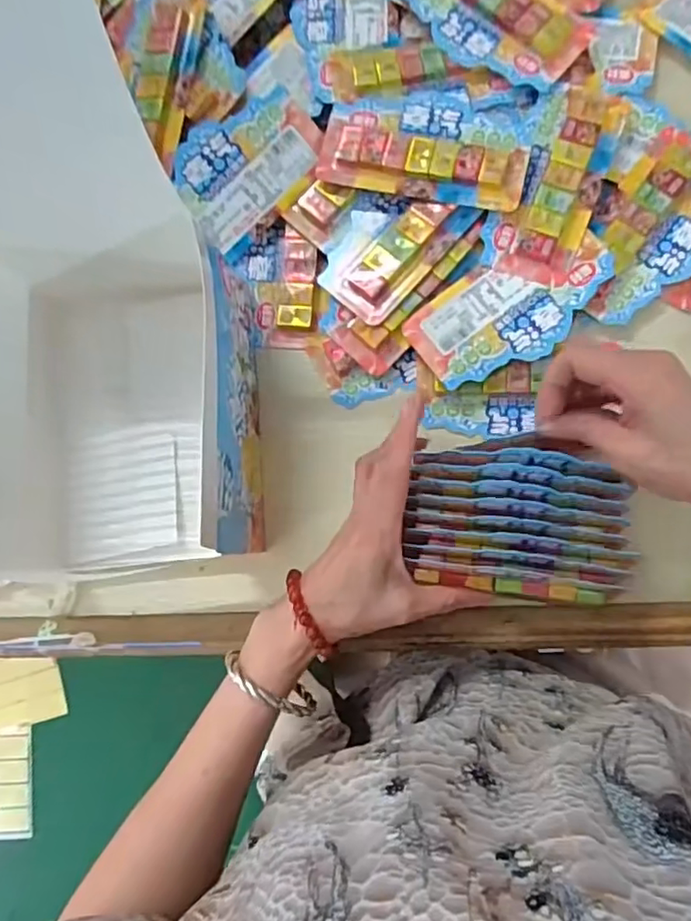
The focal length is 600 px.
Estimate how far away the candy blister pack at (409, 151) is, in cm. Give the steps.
Opposite edges: (325, 130), (528, 164)
True size ≈ 14.7 cm
Apparent size = √((528 − 325)² + (164 − 130)²) = 206 px
Depth = focal length × true size ÷ apparent size = 600 × 14.7 ÷ 206 = 42.8 cm
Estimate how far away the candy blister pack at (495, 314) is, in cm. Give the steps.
Opposite edges: (405, 337), (612, 261)
True size ≈ 15.4 cm
Apparent size = √((612 − 405)² + (337 − 261)²) = 221 px
Depth = focal length × true size ÷ apparent size = 600 × 15.4 ÷ 221 = 41.8 cm
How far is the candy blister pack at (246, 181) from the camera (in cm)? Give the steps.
Opposite edges: (187, 208), (305, 111)
True size ≈ 11.1 cm
Apparent size = √((305 − 187)² + (208 − 111)²) = 153 px
Depth = focal length × true size ÷ apparent size = 600 × 11.1 ÷ 153 = 43.5 cm
